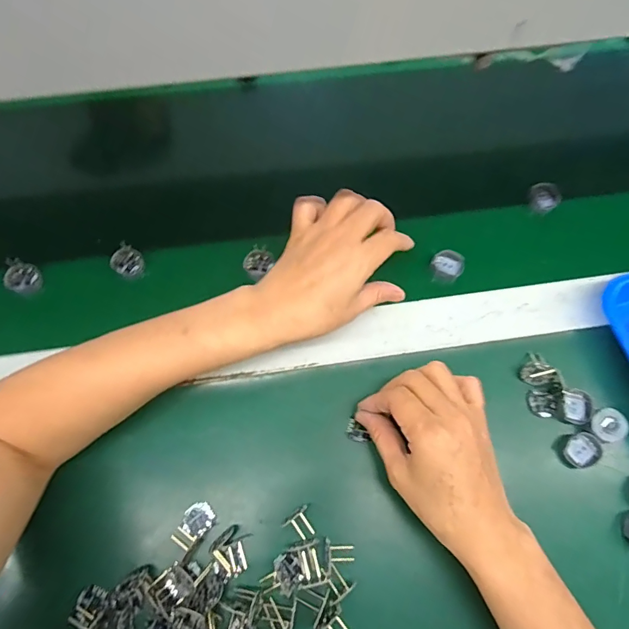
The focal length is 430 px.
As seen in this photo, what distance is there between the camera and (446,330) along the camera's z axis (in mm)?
394

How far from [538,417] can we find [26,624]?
1.625 ft

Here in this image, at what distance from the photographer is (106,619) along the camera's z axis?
304mm

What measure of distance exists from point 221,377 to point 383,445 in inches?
5.90

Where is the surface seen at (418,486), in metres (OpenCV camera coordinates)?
(0.070, 0.116, 0.287)

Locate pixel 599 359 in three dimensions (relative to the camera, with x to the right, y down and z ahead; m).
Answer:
(0.251, 0.040, 0.376)

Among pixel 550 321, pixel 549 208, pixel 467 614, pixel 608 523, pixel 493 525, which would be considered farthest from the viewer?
pixel 549 208

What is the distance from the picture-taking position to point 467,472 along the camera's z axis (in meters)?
0.277

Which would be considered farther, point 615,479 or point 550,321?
point 550,321

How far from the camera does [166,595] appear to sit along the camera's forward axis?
12.31 inches

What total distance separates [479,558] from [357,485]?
0.336ft

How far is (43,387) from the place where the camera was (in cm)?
27.9

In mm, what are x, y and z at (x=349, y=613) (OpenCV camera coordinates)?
(25, 219, 313)

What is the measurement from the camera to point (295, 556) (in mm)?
324

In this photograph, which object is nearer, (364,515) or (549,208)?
(364,515)

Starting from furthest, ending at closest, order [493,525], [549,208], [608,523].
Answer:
[549,208] > [608,523] > [493,525]

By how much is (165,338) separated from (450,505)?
0.222m

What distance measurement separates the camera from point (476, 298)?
1.331 feet

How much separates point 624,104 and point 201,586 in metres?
1.440

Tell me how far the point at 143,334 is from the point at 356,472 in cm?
19.8

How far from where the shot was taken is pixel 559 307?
400 mm

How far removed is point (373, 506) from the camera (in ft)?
1.100

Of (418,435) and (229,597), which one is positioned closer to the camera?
(418,435)
